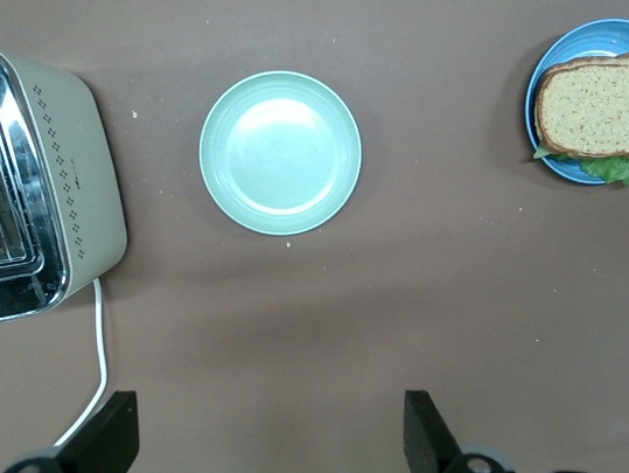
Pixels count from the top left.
the spot at pixel 577,460 distance from lens - 69.4cm
larger camera distance the spot at pixel 540,87 or the spot at pixel 201,419 - the spot at pixel 201,419
the spot at pixel 603,124 z-depth - 55.2cm
the spot at pixel 12,19 observed depth - 52.2cm
point-to-point distance the spot at pixel 603,124–the spot at pixel 12,19 - 72.4cm
camera-to-spot at pixel 211,197 distance - 57.7cm
